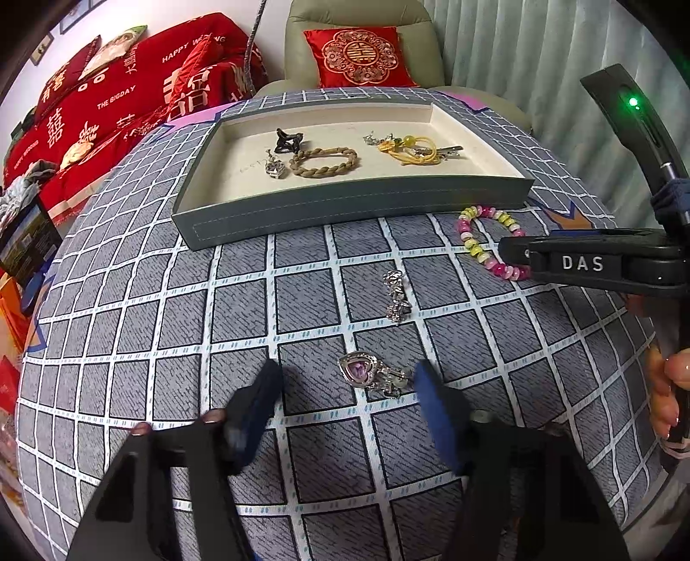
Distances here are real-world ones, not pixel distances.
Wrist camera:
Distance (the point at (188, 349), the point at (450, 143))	0.338 m
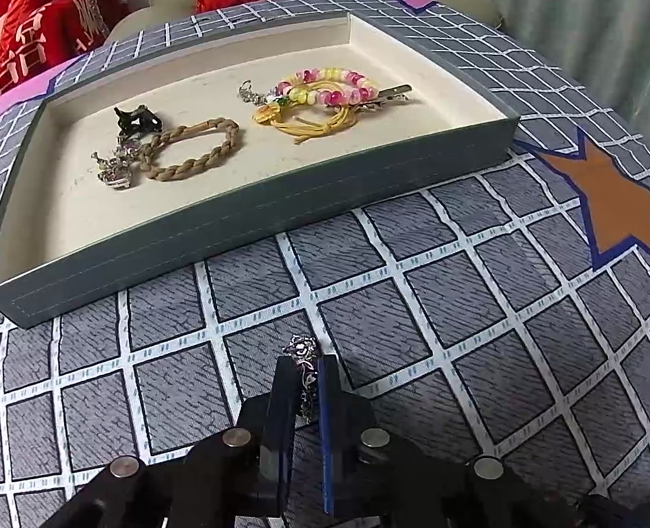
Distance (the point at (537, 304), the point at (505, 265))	0.024 m
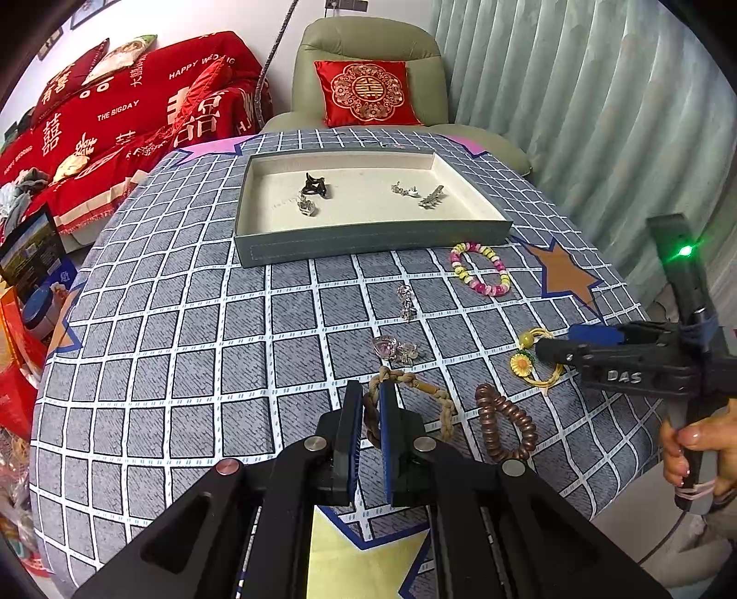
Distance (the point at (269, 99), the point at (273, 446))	1.708 m
